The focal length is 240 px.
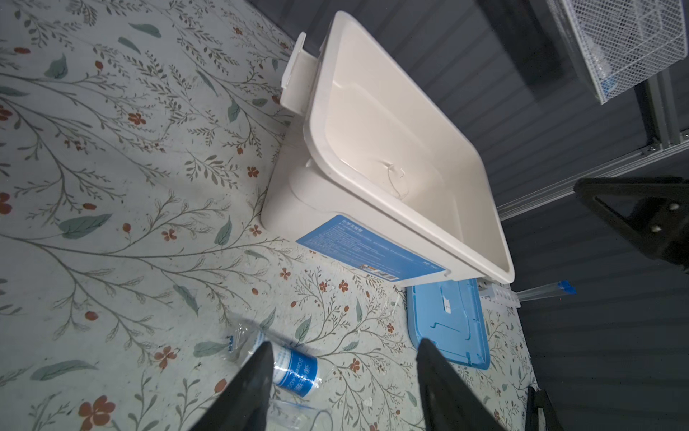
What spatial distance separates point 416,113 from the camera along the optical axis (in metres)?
0.380

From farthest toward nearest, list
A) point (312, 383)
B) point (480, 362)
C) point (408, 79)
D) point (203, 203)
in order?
1. point (480, 362)
2. point (408, 79)
3. point (203, 203)
4. point (312, 383)

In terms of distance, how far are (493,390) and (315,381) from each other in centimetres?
45.0

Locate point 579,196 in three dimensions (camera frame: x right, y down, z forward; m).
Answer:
(0.253, -0.019, 0.261)

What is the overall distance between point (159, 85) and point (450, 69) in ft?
1.872

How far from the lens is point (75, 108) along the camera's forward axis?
9.12 inches

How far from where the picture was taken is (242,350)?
9.14 inches

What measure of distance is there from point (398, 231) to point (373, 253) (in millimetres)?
69

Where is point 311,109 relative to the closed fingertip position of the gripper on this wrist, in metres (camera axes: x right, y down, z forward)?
(-0.024, -0.125, 0.086)

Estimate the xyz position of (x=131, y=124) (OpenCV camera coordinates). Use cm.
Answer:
(-22.7, -9.1, 25.7)

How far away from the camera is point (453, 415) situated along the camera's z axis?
0.065m

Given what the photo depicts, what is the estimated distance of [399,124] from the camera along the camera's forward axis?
1.302 feet

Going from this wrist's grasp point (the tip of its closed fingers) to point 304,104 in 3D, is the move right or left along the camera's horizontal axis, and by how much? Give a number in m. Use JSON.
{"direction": "left", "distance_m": 0.036}

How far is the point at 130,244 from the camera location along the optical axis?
220mm

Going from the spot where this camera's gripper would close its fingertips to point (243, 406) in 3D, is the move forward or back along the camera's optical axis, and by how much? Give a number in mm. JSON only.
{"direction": "back", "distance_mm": 27}

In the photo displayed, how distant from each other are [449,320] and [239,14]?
66.1 centimetres

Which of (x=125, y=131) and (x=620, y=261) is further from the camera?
(x=620, y=261)

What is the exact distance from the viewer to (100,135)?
0.236m

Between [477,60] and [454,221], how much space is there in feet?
1.241

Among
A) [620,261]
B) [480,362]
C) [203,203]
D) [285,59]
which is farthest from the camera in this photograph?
[620,261]

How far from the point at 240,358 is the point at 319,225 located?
14.0 cm

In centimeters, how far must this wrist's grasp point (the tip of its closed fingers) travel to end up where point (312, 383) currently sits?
19.1

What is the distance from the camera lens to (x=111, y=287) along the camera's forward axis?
20.3cm

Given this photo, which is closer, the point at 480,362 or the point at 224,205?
the point at 224,205

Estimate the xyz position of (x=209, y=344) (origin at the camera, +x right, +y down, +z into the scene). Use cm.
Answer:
(-12.9, 11.5, 23.0)

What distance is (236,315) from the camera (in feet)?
0.833

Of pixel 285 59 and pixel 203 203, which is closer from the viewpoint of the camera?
pixel 203 203
